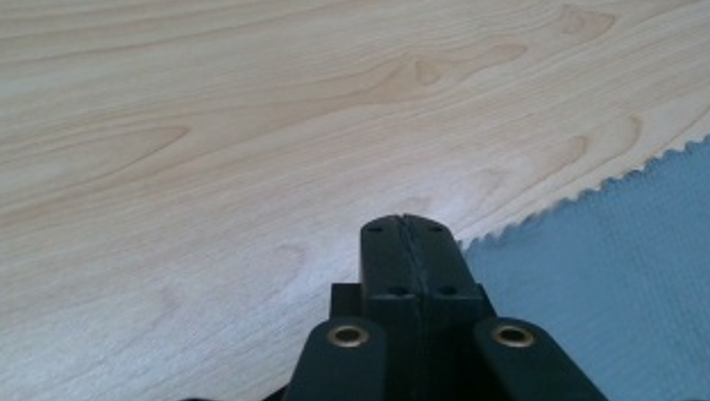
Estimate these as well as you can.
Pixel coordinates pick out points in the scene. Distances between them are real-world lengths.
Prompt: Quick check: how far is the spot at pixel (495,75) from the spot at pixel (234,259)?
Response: 146 mm

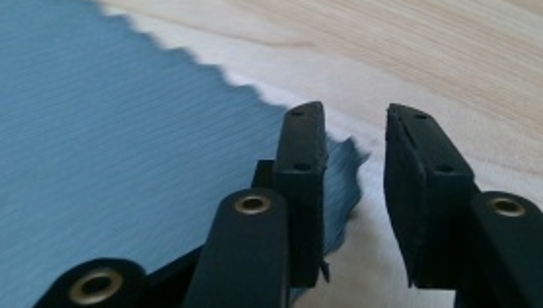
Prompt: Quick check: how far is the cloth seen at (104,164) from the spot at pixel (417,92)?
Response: 103 mm

